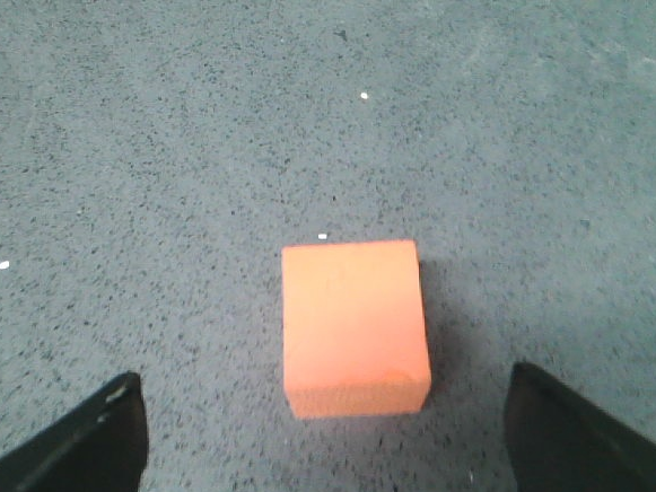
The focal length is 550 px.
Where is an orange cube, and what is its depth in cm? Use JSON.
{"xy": [356, 327], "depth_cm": 22.9}
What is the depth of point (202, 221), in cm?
32.5
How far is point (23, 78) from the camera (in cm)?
38.1
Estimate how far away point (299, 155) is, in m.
0.345
